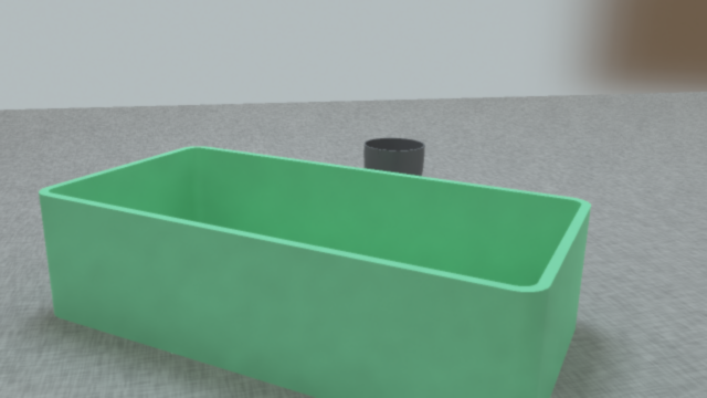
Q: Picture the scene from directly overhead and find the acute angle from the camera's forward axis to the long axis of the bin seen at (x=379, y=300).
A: ~64°
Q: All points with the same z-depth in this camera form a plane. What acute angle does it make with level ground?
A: ~73°
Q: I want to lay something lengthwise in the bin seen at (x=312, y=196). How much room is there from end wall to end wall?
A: ~0.254 m
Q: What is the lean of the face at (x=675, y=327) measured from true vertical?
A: ~90°
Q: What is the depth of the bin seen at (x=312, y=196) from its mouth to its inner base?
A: ~0.065 m
